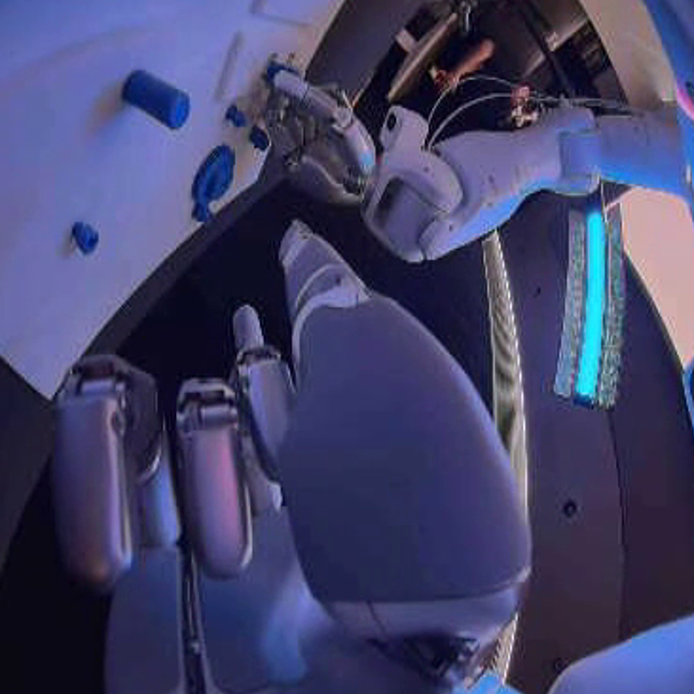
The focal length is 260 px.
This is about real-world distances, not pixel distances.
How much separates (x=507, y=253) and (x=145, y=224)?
9.223 feet

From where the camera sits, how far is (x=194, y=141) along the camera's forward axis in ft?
0.563

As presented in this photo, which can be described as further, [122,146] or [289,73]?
[289,73]

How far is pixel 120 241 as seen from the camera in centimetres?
15.1

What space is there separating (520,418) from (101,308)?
6.108 feet

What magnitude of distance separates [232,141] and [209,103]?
0.082 metres

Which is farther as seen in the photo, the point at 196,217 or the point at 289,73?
the point at 196,217

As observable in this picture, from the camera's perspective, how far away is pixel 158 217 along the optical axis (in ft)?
0.617

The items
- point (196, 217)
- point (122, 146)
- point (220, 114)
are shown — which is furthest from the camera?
point (196, 217)

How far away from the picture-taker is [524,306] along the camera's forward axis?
179.0 centimetres

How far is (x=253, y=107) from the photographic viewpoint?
0.220 metres

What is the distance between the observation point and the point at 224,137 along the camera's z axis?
214 mm

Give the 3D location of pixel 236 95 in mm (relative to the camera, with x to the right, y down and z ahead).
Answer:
(-93, -179, 170)

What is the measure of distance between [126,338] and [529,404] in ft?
6.174

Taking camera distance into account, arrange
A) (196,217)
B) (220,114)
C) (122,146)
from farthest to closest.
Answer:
(196,217)
(220,114)
(122,146)

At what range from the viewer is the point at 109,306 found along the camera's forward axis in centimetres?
17.8

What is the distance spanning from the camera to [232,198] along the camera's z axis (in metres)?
0.344

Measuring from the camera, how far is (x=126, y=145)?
0.100m

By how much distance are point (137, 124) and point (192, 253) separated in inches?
10.95

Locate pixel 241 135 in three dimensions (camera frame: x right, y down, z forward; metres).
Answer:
(-0.118, -0.200, 0.243)

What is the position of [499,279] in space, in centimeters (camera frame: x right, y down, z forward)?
(144.7, -50.9, 216.1)

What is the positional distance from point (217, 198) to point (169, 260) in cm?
11.1
